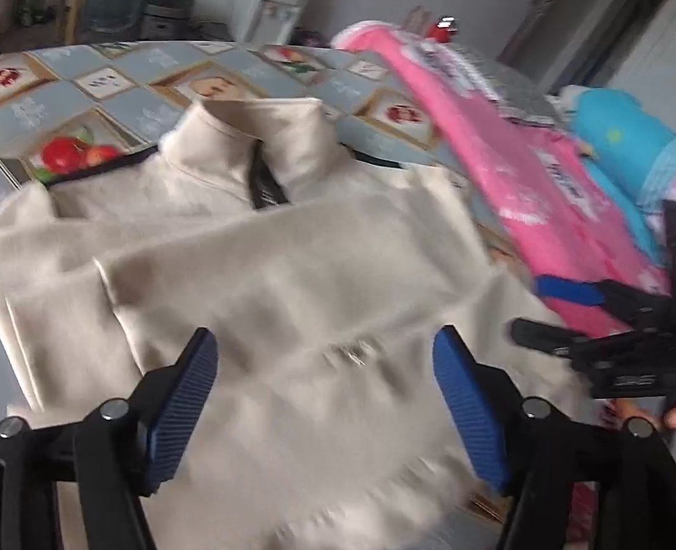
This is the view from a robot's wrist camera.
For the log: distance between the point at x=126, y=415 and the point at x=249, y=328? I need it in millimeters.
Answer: The distance is about 192 millimeters.
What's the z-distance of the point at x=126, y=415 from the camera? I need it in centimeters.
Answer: The camera is 7.1 centimeters from the point at x=126, y=415.
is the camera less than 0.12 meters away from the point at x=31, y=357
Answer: No
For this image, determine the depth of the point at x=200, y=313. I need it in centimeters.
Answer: Its depth is about 24.7 centimeters.
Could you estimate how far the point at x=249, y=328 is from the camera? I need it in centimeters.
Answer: Roughly 26.2 centimeters.
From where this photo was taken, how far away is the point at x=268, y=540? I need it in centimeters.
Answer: Looks like 18.0 centimeters.
